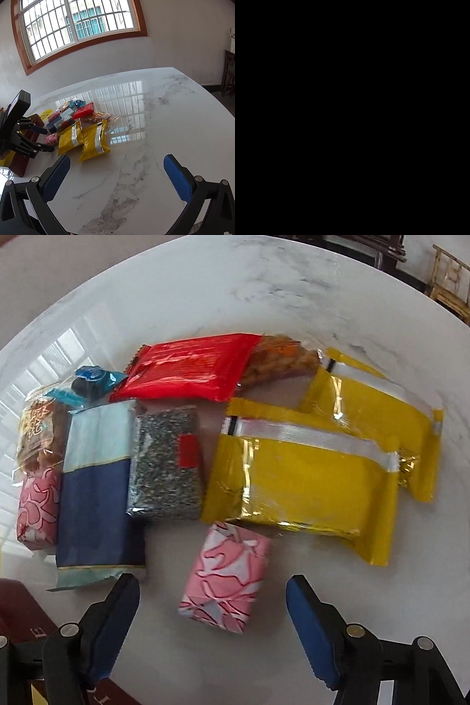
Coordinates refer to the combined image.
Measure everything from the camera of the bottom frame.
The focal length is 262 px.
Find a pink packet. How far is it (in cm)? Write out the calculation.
Location: (225, 576)
Edge pixels: (193, 564), (260, 588)
Span in the image = sqrt((260 - 193)**2 + (588 - 564)**2) = 71 px
Actual span ~ 3.0 cm
Distance from the camera = focal length * actual span / span in the image = 262 * 3.0 / 71 = 11.1 cm
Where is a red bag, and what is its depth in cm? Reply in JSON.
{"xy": [189, 367], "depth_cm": 14.0}
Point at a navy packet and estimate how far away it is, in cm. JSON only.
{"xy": [96, 510], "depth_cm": 13.3}
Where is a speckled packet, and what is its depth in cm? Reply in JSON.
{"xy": [166, 468], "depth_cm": 12.4}
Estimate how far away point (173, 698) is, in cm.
11.4
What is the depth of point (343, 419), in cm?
13.4
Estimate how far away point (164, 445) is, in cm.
12.8
